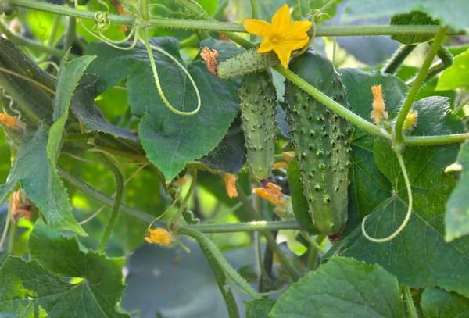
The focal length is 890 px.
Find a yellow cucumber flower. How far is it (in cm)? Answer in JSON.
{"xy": [280, 33], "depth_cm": 52.2}
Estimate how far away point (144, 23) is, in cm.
54.3
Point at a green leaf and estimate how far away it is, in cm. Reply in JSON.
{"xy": [60, 120], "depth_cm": 51.0}
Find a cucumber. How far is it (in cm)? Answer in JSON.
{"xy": [320, 141], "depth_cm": 54.4}
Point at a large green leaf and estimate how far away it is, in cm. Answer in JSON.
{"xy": [177, 89], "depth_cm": 58.1}
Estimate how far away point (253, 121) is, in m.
0.556
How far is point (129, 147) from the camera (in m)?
0.649
